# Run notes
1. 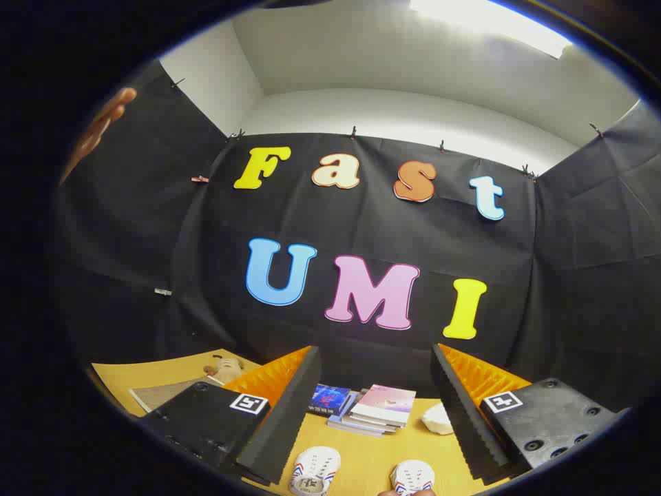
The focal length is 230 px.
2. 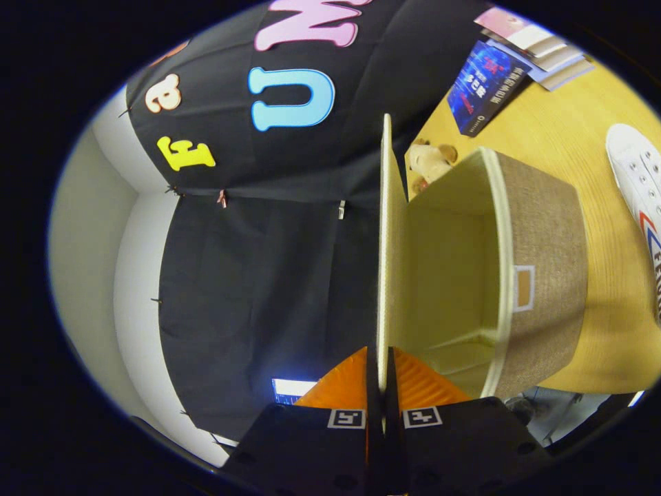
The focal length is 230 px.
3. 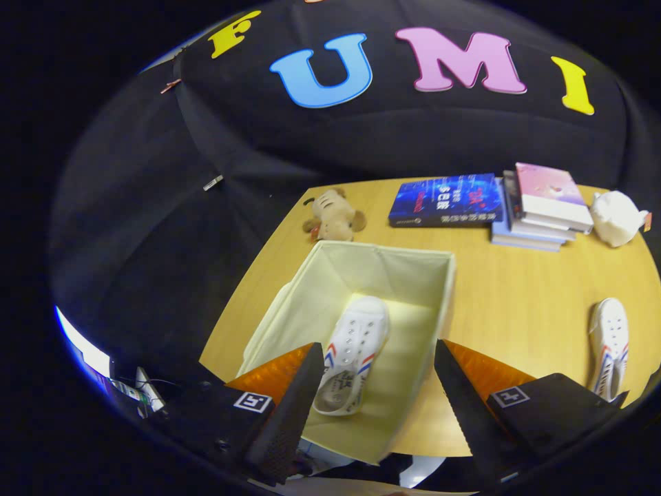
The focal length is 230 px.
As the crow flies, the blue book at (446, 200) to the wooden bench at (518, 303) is 31 centimetres.
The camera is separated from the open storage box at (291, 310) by 29 centimetres.
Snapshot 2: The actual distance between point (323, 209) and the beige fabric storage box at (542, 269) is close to 116 centimetres.
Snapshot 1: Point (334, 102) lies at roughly 151 centimetres from the camera.
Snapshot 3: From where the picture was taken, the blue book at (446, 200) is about 47 centimetres away.
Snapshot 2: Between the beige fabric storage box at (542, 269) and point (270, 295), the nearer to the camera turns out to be the beige fabric storage box at (542, 269).
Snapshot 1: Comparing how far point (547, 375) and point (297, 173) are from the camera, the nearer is point (547, 375).
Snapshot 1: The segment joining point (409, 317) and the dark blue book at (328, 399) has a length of 50 centimetres.
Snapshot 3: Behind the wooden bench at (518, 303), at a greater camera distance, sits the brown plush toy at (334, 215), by 30 centimetres.
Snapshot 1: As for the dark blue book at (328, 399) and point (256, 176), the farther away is point (256, 176).
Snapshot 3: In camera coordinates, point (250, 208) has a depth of 105 centimetres.
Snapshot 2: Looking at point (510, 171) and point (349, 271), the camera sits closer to point (510, 171).
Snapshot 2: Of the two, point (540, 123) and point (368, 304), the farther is point (368, 304).
